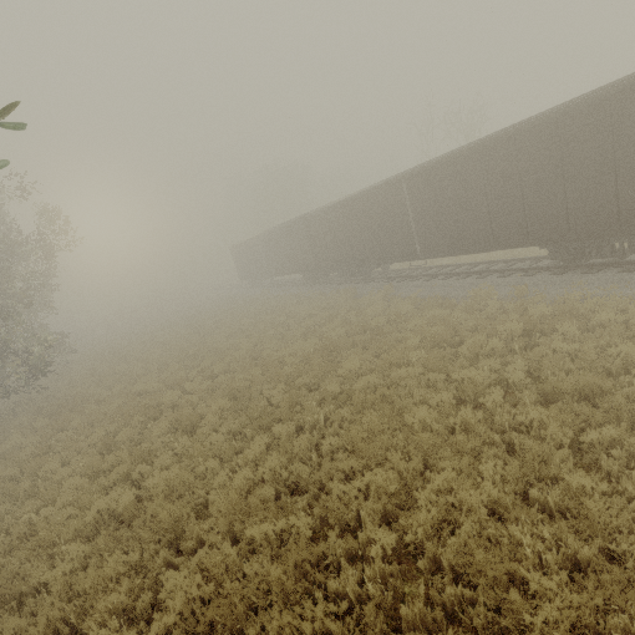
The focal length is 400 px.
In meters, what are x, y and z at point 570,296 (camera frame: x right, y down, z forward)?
(7.40, -0.54, 11.91)

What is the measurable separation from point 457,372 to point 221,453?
563 cm

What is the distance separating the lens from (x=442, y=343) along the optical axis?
11198mm

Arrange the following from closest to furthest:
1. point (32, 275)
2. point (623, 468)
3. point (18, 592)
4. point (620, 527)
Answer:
point (620, 527) < point (623, 468) < point (18, 592) < point (32, 275)

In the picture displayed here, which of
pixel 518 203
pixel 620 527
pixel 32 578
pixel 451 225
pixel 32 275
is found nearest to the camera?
pixel 620 527

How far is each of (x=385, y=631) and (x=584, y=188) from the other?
1232cm

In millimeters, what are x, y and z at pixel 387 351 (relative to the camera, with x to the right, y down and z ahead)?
(2030, 1040, 11541)

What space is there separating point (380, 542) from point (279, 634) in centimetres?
162

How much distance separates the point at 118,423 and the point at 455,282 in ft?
46.0

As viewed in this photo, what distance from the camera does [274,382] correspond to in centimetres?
1212

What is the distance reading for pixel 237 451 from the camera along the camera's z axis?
29.8 ft

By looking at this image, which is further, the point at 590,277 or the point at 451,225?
the point at 451,225

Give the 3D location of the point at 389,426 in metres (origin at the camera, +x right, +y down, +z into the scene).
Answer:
(1.40, 2.17, 7.70)

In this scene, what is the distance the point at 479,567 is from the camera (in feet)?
13.8

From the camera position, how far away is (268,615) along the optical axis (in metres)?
4.33

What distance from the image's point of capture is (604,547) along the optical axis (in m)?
4.35

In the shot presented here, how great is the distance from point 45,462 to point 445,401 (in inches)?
436

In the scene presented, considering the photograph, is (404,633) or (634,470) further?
(634,470)

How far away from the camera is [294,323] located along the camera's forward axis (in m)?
20.2

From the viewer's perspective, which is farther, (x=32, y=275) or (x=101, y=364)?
(x=101, y=364)

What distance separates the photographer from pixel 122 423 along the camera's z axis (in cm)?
1262

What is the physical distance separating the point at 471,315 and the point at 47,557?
41.1 feet
